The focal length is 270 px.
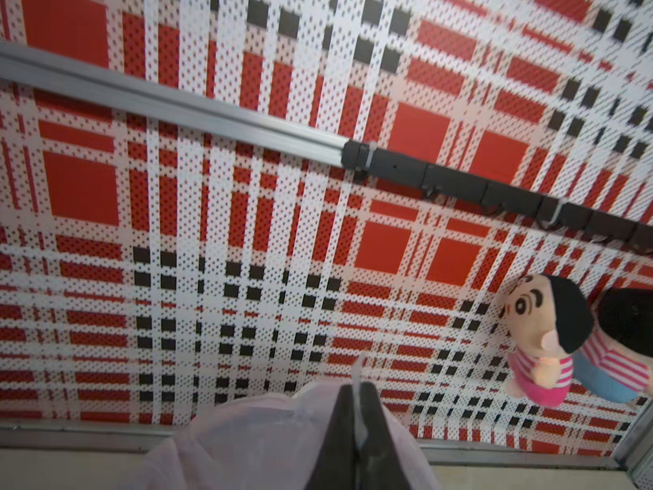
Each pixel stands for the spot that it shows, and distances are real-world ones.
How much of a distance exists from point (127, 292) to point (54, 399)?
8.38 inches

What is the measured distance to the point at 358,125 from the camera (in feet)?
1.049

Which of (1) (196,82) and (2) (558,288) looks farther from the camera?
(2) (558,288)

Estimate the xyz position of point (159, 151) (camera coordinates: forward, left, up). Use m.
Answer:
(0.329, 0.184, 0.098)

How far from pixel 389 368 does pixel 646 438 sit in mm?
598

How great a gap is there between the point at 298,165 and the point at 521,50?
28.8 centimetres

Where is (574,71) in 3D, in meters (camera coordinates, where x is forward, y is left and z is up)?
(0.301, -0.301, 0.198)

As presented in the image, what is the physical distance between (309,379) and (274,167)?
33.7 cm

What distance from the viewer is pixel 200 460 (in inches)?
7.06

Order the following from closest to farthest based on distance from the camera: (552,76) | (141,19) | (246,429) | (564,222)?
(246,429), (141,19), (552,76), (564,222)

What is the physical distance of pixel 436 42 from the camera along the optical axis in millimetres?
291

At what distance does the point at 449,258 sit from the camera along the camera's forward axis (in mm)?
398

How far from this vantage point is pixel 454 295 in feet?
1.394

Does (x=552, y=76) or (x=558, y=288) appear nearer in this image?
(x=552, y=76)

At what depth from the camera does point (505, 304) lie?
1.428 feet

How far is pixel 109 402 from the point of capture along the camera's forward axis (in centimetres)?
46.5

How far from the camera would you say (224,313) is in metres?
0.418

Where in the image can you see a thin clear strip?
(358, 373)
